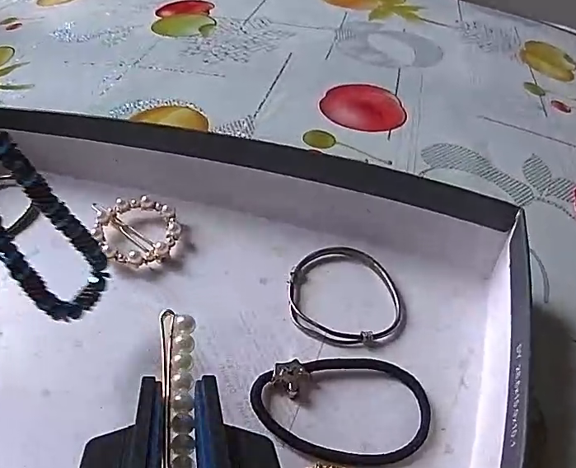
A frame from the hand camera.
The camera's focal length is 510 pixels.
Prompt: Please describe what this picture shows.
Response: The picture shows a robotic gripper positioned at a pearl-lined hairpin inside a shallow, dark-edged box of hair accessories, which rests on a patterned tablecloth.

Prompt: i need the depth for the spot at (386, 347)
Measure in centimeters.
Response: 18.6 cm

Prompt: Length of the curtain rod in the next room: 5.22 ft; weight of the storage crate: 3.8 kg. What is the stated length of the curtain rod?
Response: 5.22 ft

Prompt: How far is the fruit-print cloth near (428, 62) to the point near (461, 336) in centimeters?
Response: 24.7 cm

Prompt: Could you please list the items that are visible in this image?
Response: Visible are a box, a pearl hairpin, a round pearl clip, a dark beaded loop, thin bands, a black hair tie with a metallic charm, a patterned cloth and gripper jaws.

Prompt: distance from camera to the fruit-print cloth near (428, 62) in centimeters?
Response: 36.6 cm

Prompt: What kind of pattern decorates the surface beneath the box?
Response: Colourful fruits and leaves

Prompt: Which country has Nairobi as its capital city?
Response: Nairobi is the capital city of Kenya.

